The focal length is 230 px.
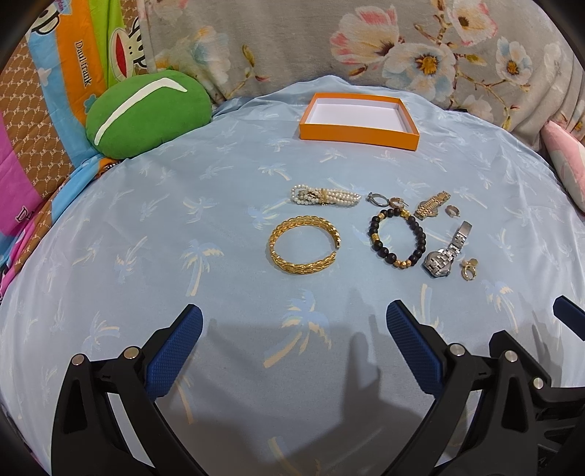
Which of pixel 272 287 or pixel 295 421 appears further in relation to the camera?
pixel 272 287

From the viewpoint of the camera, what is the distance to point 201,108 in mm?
488

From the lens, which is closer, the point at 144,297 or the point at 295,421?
the point at 295,421

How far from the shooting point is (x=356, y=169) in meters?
0.28

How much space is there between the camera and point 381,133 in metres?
0.32

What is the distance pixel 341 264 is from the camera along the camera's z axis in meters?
0.17

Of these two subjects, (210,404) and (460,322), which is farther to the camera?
(460,322)

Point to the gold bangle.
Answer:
(304, 245)

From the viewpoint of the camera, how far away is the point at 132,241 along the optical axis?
0.20 meters

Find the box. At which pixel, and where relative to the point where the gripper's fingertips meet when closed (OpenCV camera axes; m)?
[356, 121], offset (0.131, -0.273, 0.273)

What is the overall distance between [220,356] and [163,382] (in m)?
0.06

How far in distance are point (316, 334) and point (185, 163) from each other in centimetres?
33.0

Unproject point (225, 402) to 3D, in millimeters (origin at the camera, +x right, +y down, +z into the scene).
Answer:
(-39, 95, 100)

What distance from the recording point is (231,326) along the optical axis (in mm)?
136

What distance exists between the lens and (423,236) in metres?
0.17

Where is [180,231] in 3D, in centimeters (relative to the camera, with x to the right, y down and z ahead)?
(-11.3, -0.6, 20.7)

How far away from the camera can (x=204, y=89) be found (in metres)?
0.51

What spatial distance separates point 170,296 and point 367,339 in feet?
0.48

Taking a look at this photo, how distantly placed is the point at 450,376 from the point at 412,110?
1.833 feet
